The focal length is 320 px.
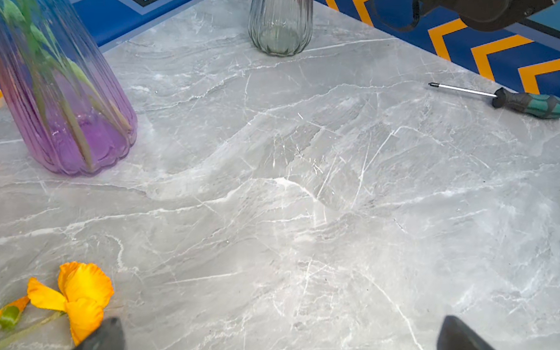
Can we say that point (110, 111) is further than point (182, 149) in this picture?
No

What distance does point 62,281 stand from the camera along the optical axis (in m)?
0.269

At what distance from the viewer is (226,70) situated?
472 millimetres

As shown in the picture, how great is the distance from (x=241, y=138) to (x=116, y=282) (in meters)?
0.195

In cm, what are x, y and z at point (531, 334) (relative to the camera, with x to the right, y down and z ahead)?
(23.2, 13.7, 30.4)

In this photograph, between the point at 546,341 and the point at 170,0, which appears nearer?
the point at 546,341

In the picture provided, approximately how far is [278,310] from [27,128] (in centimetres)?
27.5

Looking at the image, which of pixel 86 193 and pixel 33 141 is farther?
pixel 86 193

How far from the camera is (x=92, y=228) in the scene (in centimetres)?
32.1

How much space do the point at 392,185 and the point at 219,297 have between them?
226mm

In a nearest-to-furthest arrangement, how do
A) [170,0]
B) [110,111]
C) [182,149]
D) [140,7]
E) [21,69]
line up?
[21,69] → [110,111] → [182,149] → [140,7] → [170,0]

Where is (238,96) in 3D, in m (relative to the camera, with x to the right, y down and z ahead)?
(-0.058, -0.103, 0.443)

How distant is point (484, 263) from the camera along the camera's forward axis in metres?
0.339

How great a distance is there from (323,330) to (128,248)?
19.4 centimetres

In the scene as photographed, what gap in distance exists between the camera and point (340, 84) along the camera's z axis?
47.8 centimetres

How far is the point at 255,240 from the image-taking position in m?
0.329

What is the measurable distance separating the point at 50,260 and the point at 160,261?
97mm

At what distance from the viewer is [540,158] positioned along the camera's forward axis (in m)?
0.432

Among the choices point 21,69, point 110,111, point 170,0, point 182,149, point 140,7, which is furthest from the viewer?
point 170,0

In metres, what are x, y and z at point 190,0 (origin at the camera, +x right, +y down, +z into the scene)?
(-0.175, -0.320, 0.609)

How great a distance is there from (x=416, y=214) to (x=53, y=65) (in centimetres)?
38.1

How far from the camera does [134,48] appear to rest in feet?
1.577

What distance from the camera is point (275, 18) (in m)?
0.464
